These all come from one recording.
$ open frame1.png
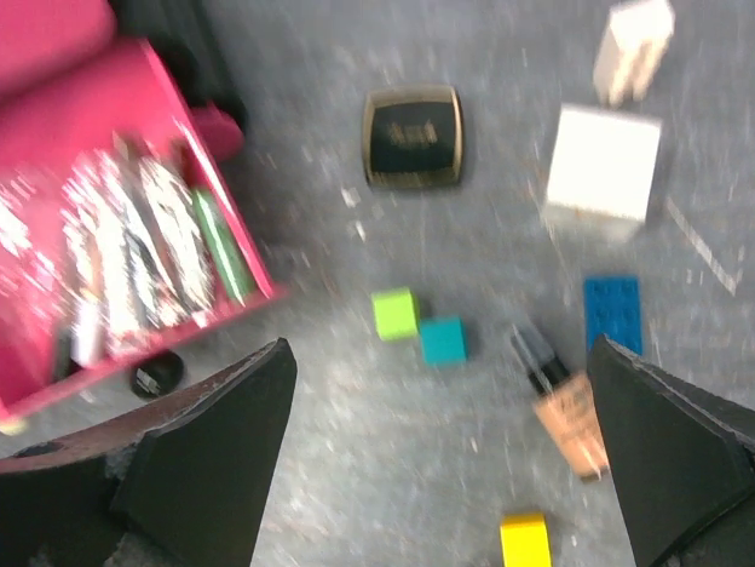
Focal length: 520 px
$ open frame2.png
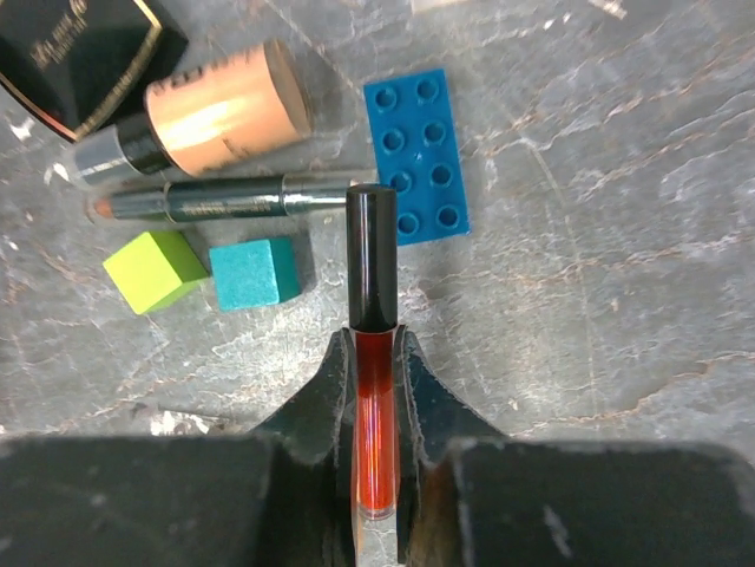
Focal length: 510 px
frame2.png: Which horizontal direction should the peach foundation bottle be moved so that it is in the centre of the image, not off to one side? Right
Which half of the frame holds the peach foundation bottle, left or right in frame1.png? Right
